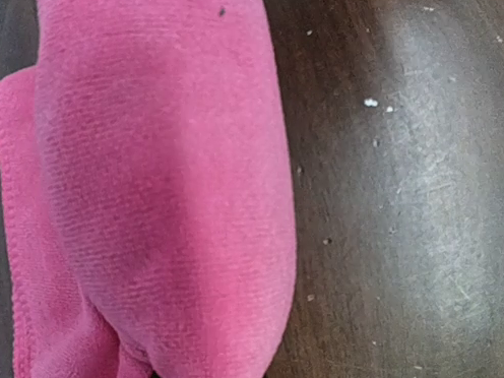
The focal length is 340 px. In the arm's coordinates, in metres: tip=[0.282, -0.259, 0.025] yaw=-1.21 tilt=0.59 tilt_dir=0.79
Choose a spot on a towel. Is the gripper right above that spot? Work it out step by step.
Towel: pixel (146, 182)
Spot straight below the gripper: (225, 337)
Gap right in the picture ≈ -0.002 m
Gap up in the picture ≈ 0.050 m
Picture right, in the arm's axes = (cos(yaw), sin(yaw)) = (cos(-1.21), sin(-1.21)) = (0.353, -0.936)
Picture up, in the arm's axes = (-sin(yaw), cos(yaw)) = (0.936, 0.353)
Move = gap right × picture right + gap up × picture up = -0.002 × (0.353, -0.936) + 0.050 × (0.936, 0.353) = (0.046, 0.020) m
Target = tip + move = (0.282, -0.259) + (0.046, 0.020) = (0.328, -0.239) m
Length of the move = √(0.046² + 0.020²) = 0.050 m
Lined up (within 0.02 m)? 0.050 ≥ 0.02, so no
